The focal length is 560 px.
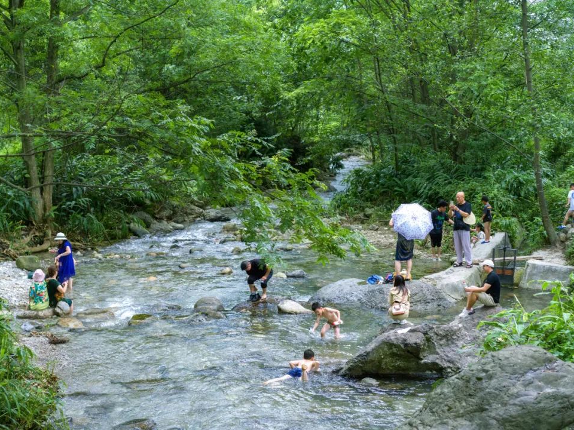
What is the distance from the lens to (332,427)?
6377mm

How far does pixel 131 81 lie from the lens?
14279 mm

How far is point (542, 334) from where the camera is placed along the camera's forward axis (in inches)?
210

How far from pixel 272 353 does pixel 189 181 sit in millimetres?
3179

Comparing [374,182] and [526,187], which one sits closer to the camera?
[526,187]

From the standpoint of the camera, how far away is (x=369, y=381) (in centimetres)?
769

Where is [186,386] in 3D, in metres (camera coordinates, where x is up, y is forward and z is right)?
(-2.33, 7.66, -1.37)

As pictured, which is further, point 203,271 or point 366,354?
point 203,271

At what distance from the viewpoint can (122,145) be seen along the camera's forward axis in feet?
32.9

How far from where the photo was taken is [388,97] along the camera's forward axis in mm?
21371

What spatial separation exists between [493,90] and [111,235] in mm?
12734

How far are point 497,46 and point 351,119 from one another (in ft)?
26.3

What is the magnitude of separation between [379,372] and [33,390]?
14.6 ft

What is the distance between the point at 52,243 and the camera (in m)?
16.5

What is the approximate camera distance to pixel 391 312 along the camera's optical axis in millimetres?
9770

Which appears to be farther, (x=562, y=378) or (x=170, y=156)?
(x=170, y=156)

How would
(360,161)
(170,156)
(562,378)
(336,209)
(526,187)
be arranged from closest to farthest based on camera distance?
(562,378), (170,156), (526,187), (336,209), (360,161)

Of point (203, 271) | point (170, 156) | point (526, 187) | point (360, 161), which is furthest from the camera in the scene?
point (360, 161)

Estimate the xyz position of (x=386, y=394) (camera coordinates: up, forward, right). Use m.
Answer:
(-2.34, 7.33, 1.29)

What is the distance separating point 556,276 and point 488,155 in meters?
8.33

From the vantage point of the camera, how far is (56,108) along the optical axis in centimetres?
852

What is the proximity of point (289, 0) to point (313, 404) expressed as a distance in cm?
2314

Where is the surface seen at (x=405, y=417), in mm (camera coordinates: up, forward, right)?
(-2347, 6542, 1376)
